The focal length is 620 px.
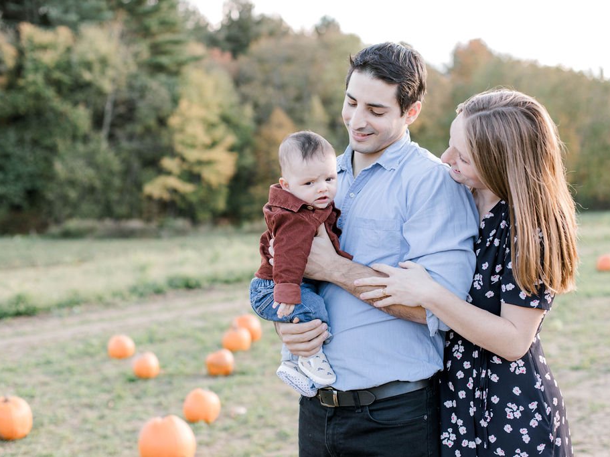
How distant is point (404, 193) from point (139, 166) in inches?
1495

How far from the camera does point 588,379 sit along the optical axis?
5.48 m

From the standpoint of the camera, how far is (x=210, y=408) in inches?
206

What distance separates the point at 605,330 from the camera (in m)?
6.99

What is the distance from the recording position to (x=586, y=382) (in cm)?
542

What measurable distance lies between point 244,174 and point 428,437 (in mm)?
41452

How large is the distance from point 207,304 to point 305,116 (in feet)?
108

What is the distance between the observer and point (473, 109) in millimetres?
2303

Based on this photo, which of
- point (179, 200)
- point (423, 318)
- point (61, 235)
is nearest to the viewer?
point (423, 318)

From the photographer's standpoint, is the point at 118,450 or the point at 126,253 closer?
the point at 118,450

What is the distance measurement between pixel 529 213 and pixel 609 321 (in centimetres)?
612

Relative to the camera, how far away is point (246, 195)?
4285cm

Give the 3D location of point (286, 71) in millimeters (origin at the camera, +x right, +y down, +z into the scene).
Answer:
(-1305, -11336, 44807)

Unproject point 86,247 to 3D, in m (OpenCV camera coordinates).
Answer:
(-9.08, 0.78, 25.82)

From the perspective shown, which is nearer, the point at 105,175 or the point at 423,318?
the point at 423,318

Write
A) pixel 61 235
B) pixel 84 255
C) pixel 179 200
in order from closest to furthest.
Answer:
1. pixel 84 255
2. pixel 61 235
3. pixel 179 200

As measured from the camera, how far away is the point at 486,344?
2.19 metres

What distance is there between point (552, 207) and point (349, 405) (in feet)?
3.53

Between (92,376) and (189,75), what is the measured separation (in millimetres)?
35645

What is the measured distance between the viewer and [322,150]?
2491mm

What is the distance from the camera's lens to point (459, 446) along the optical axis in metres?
2.34

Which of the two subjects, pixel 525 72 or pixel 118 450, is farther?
pixel 525 72

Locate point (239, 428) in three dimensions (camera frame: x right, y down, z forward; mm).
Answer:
(-543, 1658, 5134)
